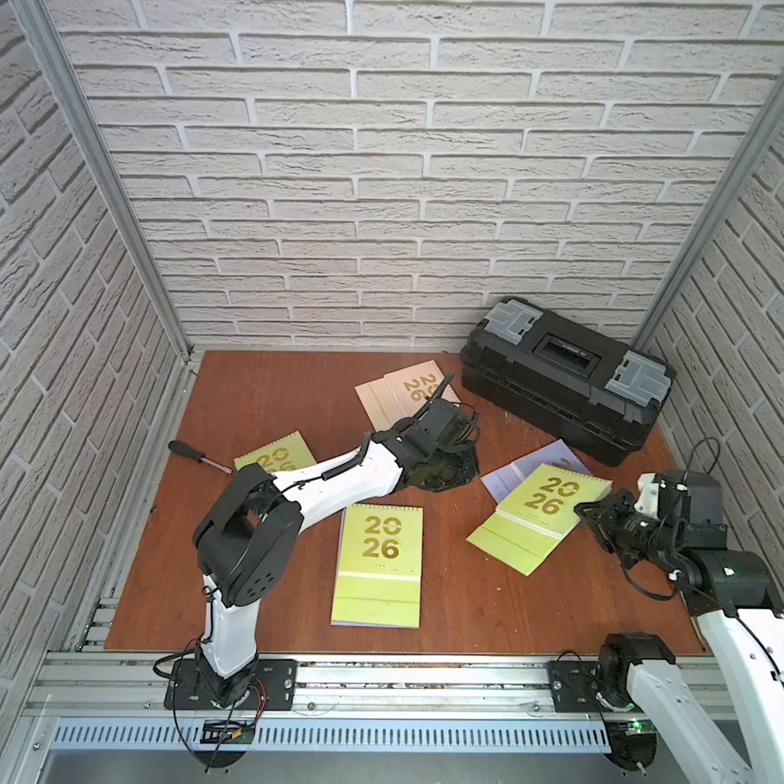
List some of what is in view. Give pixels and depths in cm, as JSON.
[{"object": "black handled screwdriver", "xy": [180, 447], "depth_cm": 103.0}, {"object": "black plastic toolbox", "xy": [595, 394], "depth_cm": 92.8}]
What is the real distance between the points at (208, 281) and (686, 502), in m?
1.033
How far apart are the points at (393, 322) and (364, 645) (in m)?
0.742
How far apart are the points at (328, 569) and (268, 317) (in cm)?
64.1
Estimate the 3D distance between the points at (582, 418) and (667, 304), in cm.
40.9
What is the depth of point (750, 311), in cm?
88.4
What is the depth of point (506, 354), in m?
1.005
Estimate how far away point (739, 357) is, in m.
0.906
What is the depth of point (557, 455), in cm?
102.9
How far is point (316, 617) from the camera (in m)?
0.827
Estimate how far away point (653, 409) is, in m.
0.900
